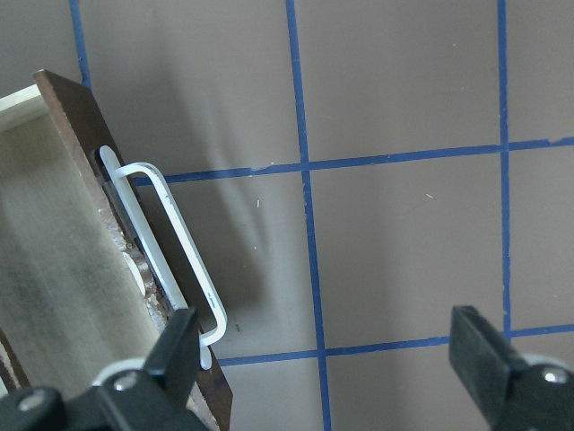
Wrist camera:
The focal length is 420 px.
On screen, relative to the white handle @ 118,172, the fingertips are lower.
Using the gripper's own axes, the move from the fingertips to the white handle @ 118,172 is 6.0 in left, 1.4 in up and 7.0 in forward.
